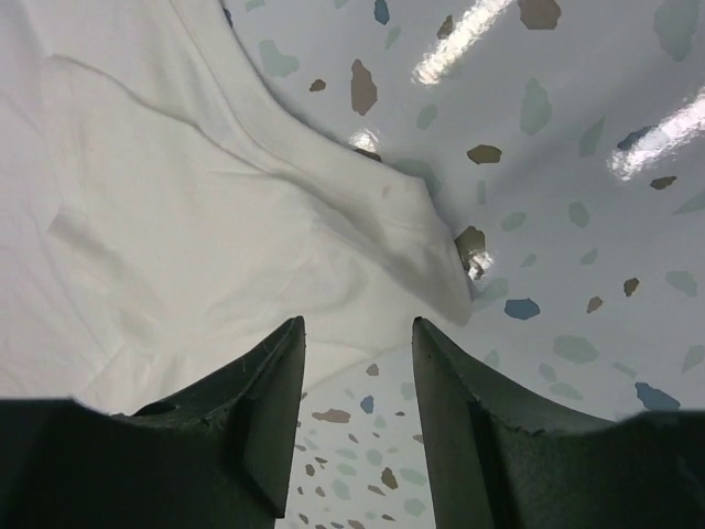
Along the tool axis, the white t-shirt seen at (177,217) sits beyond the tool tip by 11.6 centimetres.
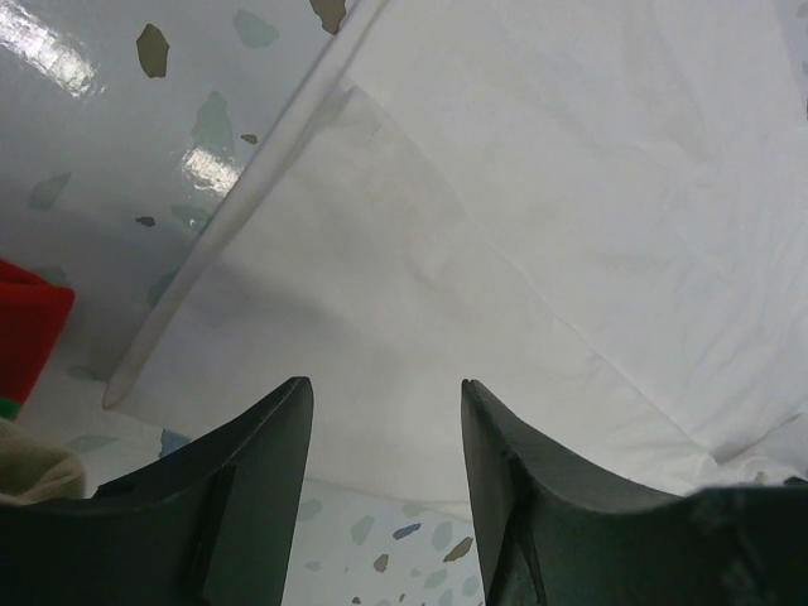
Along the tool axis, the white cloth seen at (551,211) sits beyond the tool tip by 11.5 centimetres.
